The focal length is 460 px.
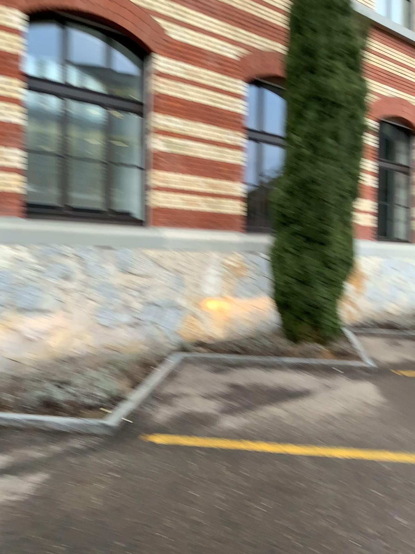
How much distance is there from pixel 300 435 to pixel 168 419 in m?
1.07

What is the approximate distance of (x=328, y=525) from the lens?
7.59 ft

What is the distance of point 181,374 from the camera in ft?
15.7

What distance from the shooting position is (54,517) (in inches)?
93.7

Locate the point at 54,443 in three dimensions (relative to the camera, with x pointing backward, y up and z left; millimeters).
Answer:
(-3344, -1259, 1114)

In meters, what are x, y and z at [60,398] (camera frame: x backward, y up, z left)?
(-3.84, -1.06, 1.22)

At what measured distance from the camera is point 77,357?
489 centimetres

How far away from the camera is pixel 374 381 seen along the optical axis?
190 inches

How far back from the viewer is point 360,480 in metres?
2.82

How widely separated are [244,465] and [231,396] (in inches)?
54.0

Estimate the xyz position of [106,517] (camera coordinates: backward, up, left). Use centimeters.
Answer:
(-236, -127, 52)

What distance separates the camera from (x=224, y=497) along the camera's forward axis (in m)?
2.61

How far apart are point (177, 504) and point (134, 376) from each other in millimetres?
2144

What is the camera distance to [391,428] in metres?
3.77

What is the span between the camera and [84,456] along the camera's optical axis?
3.16 metres
